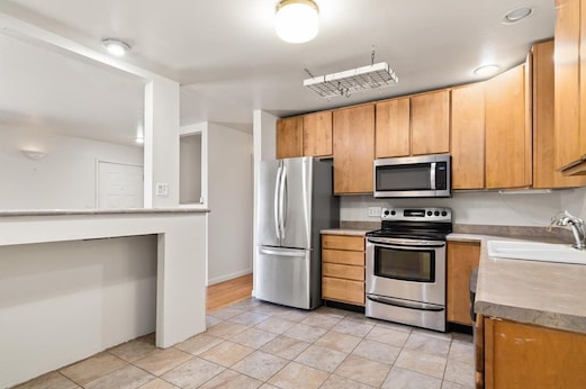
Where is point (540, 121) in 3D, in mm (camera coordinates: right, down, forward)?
(1830, -533, 2319)

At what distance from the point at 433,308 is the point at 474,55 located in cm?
216

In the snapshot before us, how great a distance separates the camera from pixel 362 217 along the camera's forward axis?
12.4ft

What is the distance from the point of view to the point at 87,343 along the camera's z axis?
2.23 meters

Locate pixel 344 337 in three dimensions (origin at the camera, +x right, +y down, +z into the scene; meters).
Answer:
(0.45, 1.24, 2.64)

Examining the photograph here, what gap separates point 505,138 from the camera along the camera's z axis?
8.83 feet

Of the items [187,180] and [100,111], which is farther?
[187,180]

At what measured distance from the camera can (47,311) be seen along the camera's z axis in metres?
2.03

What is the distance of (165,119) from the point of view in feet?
9.33

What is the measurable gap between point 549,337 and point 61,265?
262 cm

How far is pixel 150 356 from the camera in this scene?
7.41ft

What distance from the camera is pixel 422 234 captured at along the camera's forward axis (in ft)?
10.1

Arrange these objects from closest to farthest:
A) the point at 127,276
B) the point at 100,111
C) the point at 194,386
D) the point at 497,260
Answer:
the point at 497,260 < the point at 194,386 < the point at 127,276 < the point at 100,111

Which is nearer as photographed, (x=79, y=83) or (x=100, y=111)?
(x=79, y=83)

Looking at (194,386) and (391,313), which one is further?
(391,313)

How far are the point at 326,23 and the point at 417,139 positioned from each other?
1607 millimetres

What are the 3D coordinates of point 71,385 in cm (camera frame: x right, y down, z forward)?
(-139, 120, 188)

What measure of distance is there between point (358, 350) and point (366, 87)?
7.02 ft

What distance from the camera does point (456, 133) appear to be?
117 inches

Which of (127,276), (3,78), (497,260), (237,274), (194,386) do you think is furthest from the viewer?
(237,274)

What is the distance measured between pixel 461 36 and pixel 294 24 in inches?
50.4

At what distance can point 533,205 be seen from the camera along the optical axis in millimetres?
2909

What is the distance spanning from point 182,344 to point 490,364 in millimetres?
2324
